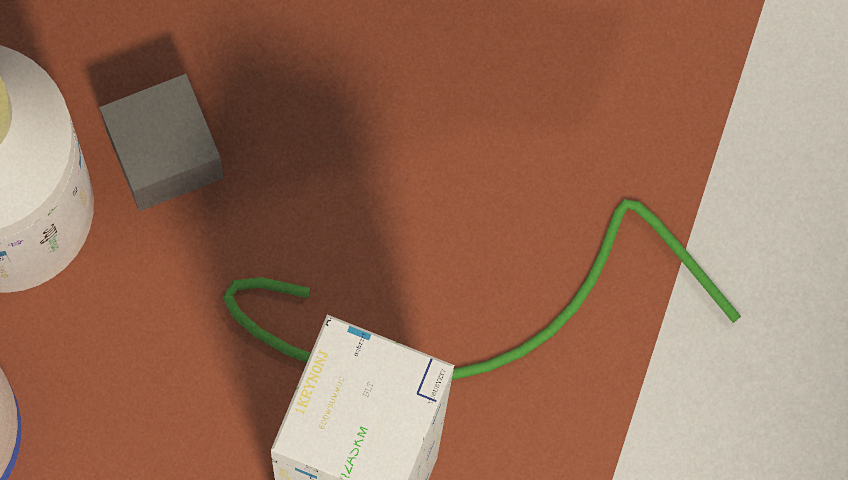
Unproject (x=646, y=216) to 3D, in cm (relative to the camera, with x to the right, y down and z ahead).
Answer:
(7.6, -0.8, 114.4)

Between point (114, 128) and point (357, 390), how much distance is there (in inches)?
8.08

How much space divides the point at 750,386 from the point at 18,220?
260 mm

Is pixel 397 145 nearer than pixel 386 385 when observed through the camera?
No

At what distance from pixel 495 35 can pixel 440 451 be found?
0.146 meters

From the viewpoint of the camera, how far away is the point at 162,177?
43.90 inches

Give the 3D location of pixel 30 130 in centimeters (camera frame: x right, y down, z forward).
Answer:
(-12.1, -3.4, 103.3)

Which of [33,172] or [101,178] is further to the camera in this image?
[101,178]

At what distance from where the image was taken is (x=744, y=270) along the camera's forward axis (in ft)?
3.757

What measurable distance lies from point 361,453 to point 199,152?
20.2 cm

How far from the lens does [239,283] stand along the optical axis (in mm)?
1136

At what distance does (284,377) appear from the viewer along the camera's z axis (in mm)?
1133

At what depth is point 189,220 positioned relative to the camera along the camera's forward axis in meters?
1.144

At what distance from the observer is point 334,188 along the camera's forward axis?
3.764 ft

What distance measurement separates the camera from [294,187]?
1.147 metres

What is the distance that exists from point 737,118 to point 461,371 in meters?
0.131

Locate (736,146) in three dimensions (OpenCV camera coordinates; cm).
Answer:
(10.7, -3.2, 115.4)

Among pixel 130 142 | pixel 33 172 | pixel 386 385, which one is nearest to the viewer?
pixel 386 385

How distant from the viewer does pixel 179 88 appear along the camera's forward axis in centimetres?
112.1

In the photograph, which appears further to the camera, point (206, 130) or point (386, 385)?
point (206, 130)

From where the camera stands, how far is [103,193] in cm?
114.5

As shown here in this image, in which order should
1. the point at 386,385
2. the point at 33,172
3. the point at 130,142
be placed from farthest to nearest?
the point at 130,142 → the point at 33,172 → the point at 386,385

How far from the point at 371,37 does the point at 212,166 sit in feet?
0.254
